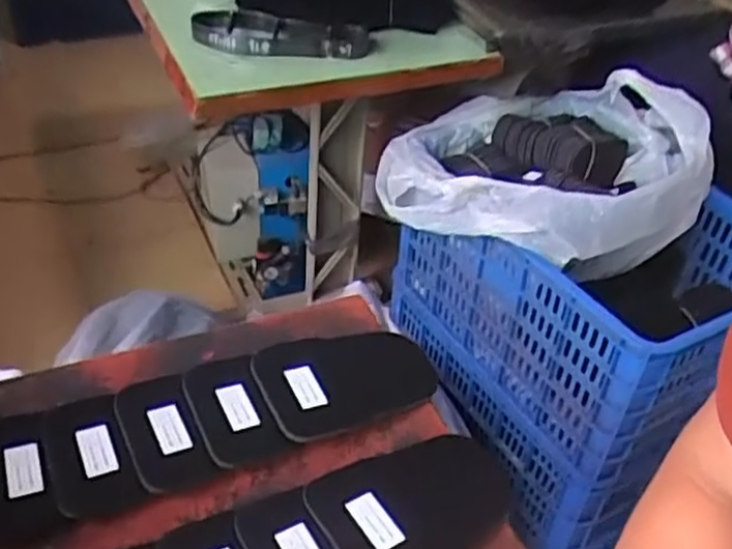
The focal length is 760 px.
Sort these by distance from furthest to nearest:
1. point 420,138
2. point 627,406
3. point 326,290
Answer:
point 326,290
point 420,138
point 627,406

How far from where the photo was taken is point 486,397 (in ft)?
4.39

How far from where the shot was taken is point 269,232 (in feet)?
5.48

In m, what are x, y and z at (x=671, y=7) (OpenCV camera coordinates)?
(0.538, -0.469, 1.345)

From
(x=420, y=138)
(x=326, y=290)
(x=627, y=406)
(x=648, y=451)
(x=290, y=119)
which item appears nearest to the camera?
(x=627, y=406)

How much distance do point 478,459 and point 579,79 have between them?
2.298 ft

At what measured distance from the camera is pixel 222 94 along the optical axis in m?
1.08

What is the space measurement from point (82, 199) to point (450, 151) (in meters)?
1.15

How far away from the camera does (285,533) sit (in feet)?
1.59

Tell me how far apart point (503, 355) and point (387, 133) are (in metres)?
0.60

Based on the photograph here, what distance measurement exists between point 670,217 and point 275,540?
0.84 meters

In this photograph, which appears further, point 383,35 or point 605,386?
point 383,35

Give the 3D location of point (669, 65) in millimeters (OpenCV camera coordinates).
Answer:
(559, -384, 1407)

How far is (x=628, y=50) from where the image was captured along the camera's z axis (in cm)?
133.8

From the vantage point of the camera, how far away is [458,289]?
1.34 meters

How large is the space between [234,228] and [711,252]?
0.94 m

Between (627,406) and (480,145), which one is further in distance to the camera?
(480,145)

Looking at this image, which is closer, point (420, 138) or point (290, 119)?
point (420, 138)

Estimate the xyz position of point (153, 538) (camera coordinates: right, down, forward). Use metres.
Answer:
(-0.137, 0.170, 0.493)

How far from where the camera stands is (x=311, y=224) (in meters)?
1.63

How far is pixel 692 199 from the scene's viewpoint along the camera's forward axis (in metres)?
1.13

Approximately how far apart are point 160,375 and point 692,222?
0.90 metres

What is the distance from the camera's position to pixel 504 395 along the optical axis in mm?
1297
